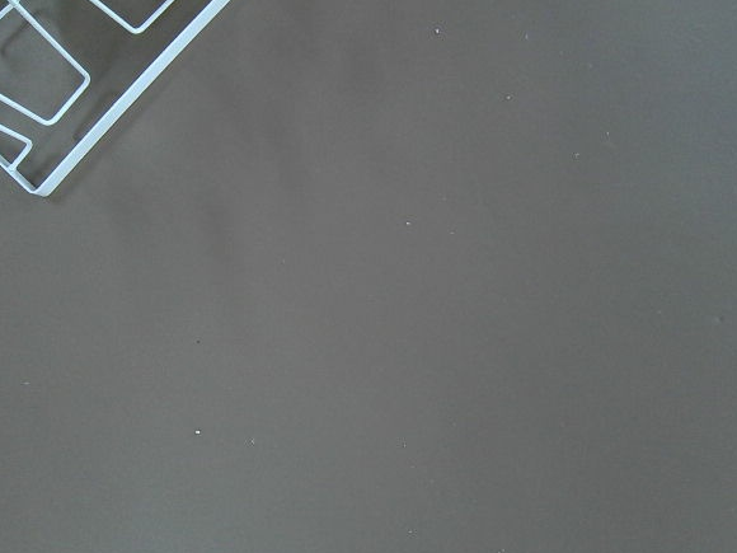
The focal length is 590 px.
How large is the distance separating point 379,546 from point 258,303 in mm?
184

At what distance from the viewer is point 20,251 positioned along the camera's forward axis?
41.0 cm

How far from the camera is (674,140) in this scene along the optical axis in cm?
40.0

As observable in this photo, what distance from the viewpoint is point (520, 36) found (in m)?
0.404

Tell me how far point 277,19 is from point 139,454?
1.034ft

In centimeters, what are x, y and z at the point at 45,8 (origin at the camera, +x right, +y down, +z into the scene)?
(-22.9, -19.0, 41.3)

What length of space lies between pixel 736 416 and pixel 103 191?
45.5 centimetres

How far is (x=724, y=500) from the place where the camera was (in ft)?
1.293

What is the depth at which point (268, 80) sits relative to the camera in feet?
1.337

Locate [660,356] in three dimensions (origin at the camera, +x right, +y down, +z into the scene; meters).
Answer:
(0.194, 0.053, 0.397)

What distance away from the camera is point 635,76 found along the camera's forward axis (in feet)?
1.316

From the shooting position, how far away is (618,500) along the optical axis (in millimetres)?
396

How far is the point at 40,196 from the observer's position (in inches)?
16.14

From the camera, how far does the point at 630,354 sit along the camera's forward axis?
397 mm

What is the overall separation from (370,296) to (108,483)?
223mm

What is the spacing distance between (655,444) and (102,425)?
14.76 inches

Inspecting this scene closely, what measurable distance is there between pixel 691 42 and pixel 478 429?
0.297m

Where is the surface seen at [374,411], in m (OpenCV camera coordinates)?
(0.004, 0.091, 0.401)
